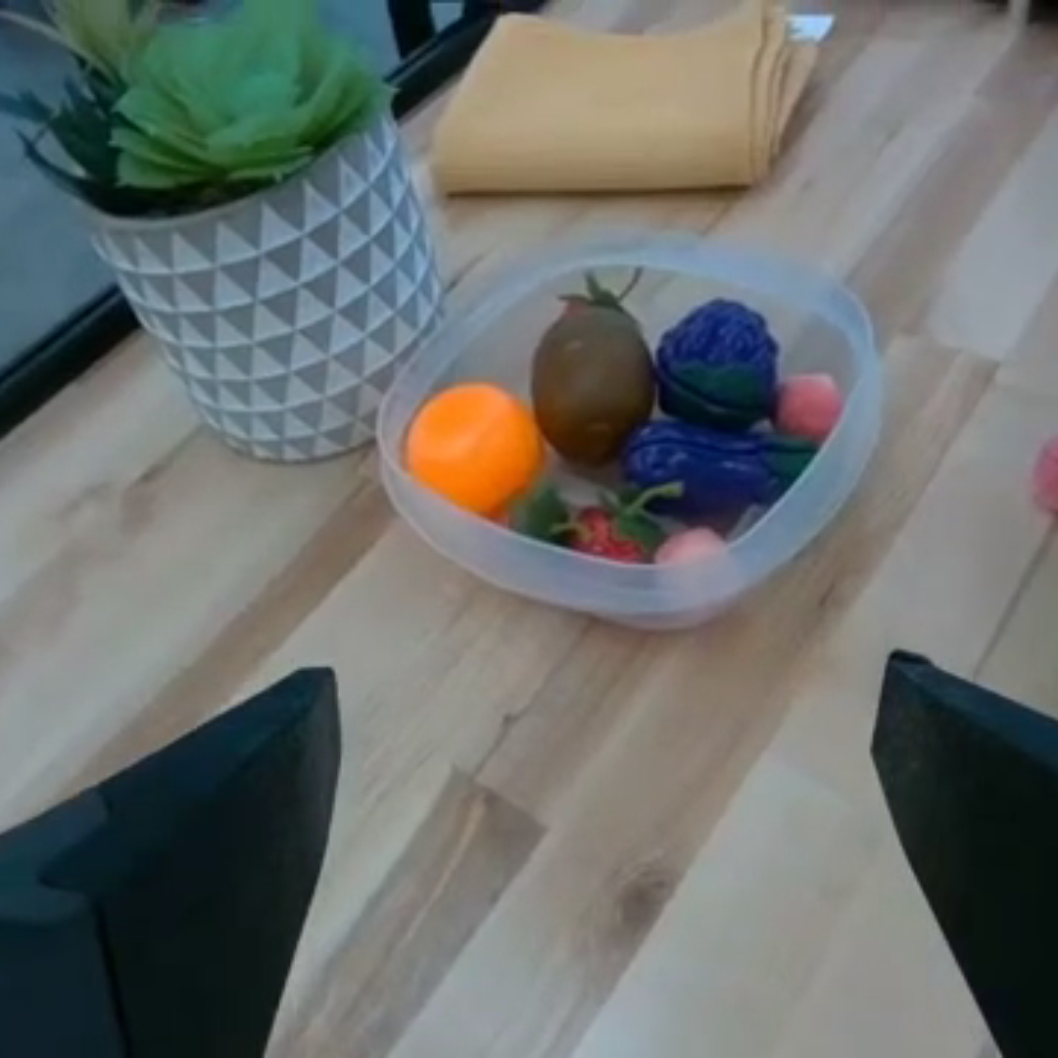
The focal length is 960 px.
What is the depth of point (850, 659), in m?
0.322
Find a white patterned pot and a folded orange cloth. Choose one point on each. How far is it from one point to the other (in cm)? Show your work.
White patterned pot: at (268, 239), depth ≈ 34.6 cm
Folded orange cloth: at (624, 107), depth ≈ 51.0 cm
Gap in the image plane ≈ 19.3 cm
Depth gap = 51.0 - 34.6 = 16.4 cm
Distance = √(gap in the image plane² + depth gap²) = √(19.3² + 16.4²) = 25.3 cm
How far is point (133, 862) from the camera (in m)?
0.063
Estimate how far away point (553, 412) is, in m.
0.365
